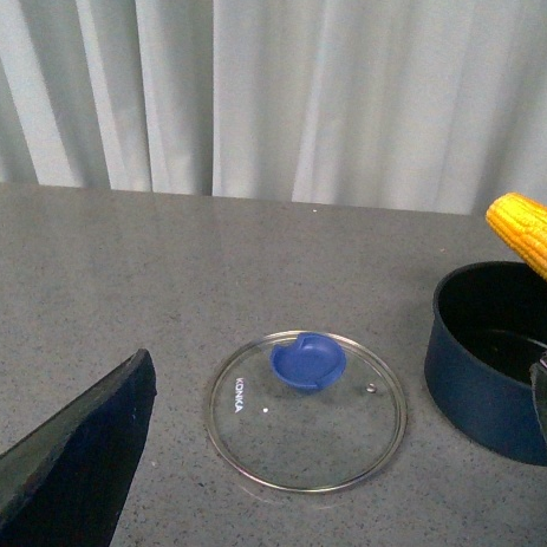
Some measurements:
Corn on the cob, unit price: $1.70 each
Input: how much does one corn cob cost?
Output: $1.70
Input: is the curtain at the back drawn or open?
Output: It's drawn across the whole back of the view.
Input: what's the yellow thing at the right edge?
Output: a corn cob
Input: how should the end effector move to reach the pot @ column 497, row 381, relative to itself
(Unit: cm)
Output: right 13.2 cm, then down 15.9 cm, then forward 16.5 cm
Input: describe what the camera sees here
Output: A grey speckled tabletop in front of a pale curtain, with a glass lid with a blue knob, a dark blue pot and a yellow corn cob at the right, and dark gripper parts at the edges.
